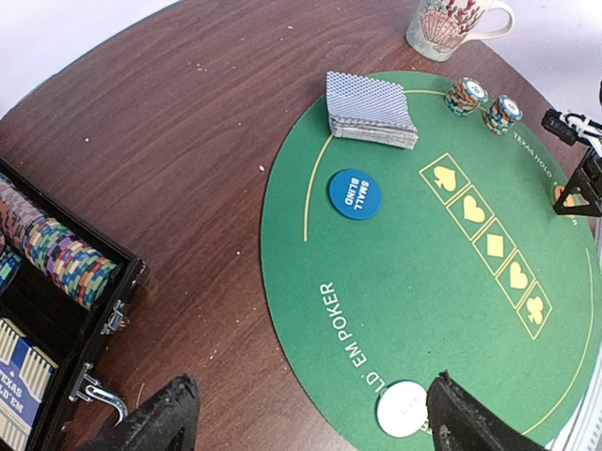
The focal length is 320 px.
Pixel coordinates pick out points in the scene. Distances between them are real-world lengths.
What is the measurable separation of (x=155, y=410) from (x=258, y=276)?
0.173m

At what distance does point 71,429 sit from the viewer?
165mm

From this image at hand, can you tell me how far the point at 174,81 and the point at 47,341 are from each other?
0.897 feet

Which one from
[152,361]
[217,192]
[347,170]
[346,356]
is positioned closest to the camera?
[152,361]

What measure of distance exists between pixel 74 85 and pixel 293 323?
346 mm

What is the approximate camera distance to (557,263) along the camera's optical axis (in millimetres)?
314

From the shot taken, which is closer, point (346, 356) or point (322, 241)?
point (346, 356)

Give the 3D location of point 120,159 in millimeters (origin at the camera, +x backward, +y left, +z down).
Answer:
(-247, 172, -69)

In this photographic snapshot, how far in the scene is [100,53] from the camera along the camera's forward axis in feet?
0.927

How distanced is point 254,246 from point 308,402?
0.422ft

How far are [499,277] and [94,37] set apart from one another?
54.8 cm

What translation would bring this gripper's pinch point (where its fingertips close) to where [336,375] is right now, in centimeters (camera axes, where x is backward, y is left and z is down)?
(-13.2, -1.9, 5.5)

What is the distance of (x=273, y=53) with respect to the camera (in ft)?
1.071

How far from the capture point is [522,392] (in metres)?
0.249

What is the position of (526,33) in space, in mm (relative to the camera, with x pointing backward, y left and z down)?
(-426, -417, -389)

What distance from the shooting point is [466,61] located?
416mm

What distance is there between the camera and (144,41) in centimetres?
30.0

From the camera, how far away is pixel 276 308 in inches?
9.20

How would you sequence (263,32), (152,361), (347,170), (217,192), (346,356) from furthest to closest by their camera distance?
1. (263,32)
2. (347,170)
3. (217,192)
4. (346,356)
5. (152,361)

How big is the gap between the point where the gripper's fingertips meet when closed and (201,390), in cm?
14.9

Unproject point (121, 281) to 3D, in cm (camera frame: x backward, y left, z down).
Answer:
(-18.5, 12.6, 3.1)

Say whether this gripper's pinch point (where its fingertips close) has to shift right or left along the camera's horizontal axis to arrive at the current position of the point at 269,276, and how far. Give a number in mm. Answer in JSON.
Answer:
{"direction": "left", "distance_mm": 32}

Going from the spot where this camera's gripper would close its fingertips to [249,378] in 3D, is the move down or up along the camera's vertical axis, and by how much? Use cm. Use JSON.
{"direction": "down", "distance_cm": 5.3}

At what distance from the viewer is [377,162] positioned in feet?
0.975

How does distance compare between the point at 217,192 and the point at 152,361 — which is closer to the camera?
the point at 152,361

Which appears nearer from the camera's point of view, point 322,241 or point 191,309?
point 191,309

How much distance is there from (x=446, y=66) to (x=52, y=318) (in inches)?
21.81
